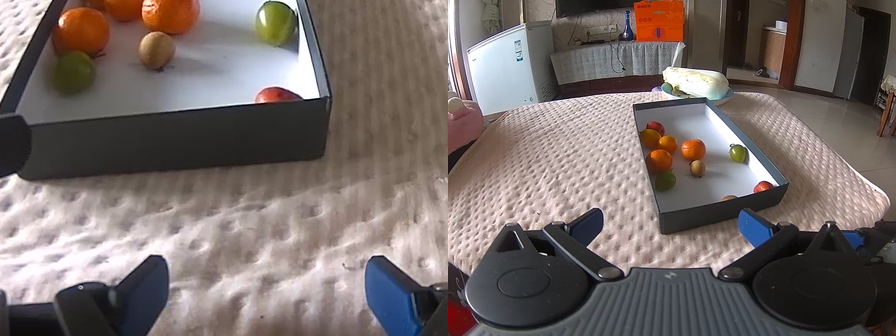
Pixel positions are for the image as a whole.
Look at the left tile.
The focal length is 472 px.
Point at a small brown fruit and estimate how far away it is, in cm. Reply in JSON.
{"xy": [156, 50], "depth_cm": 28.9}
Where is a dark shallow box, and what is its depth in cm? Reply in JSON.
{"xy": [196, 141], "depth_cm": 22.8}
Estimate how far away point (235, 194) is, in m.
0.230
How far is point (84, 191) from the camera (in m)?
0.237
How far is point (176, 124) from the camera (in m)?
0.218
